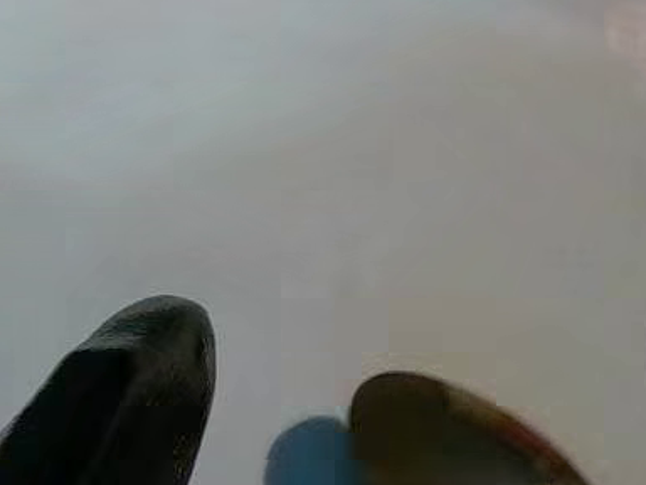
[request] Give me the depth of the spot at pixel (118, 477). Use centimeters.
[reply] 6.7cm
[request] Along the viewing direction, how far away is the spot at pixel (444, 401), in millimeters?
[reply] 142mm
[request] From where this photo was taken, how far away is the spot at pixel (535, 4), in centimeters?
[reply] 31.8cm
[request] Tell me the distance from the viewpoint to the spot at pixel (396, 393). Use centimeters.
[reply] 14.3cm
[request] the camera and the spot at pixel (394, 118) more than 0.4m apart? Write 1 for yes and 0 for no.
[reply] 0
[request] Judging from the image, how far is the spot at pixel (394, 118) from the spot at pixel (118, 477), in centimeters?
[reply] 18.0cm
